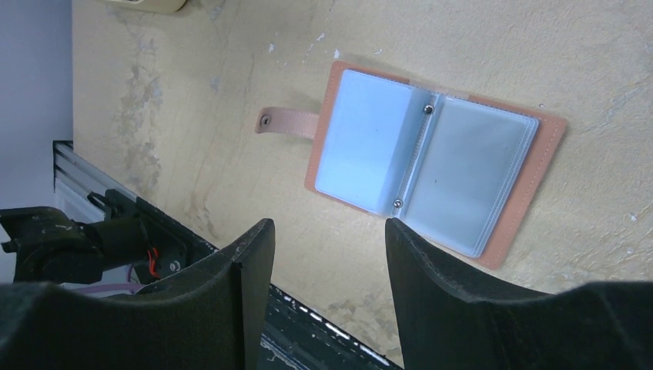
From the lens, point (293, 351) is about 338 mm away.
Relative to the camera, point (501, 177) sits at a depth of 206 mm.
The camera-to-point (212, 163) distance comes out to 370 mm.
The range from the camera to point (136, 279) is 478 mm.
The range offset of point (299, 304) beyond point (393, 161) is 87 mm.
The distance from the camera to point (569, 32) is 187 mm.
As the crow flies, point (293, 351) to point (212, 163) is 218 mm.
